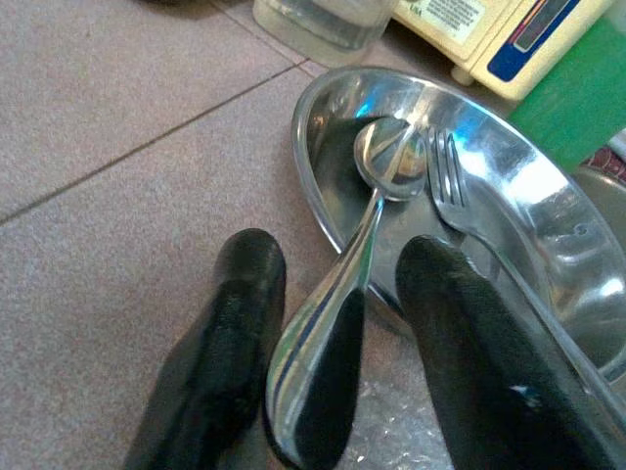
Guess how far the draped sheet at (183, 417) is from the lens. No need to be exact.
I don't see the draped sheet anywhere in the frame.
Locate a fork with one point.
(455, 191)
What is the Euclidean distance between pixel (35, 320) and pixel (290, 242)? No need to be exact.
8 cm.
